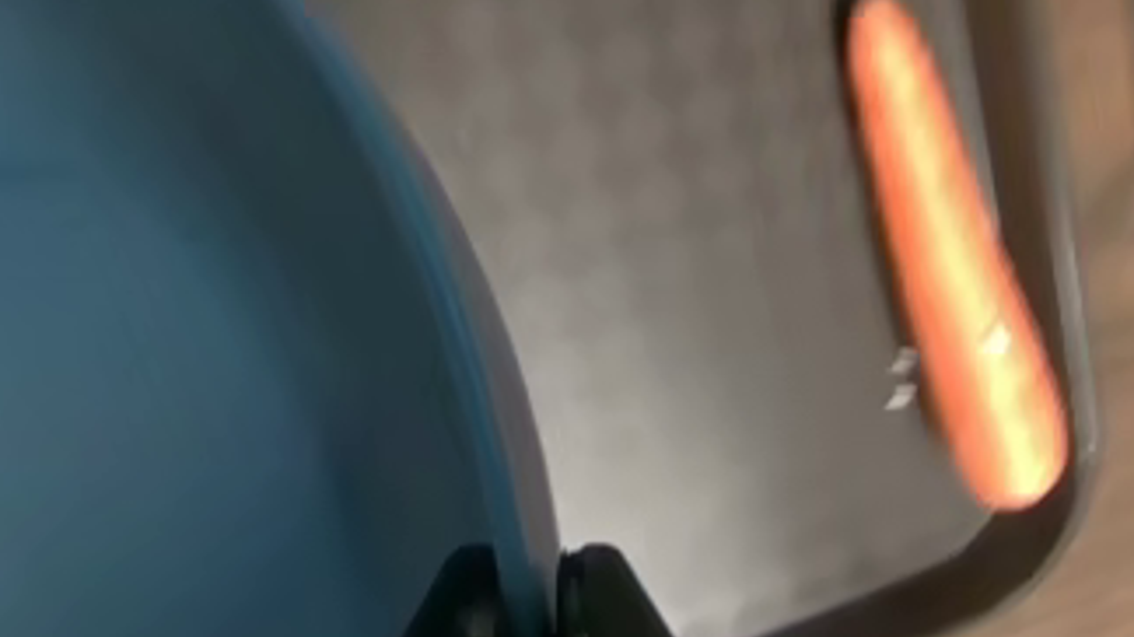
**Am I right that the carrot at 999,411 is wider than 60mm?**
No.

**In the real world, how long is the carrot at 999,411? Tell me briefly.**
Roughly 139mm at its longest.

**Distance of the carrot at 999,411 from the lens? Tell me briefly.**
That's 288mm.

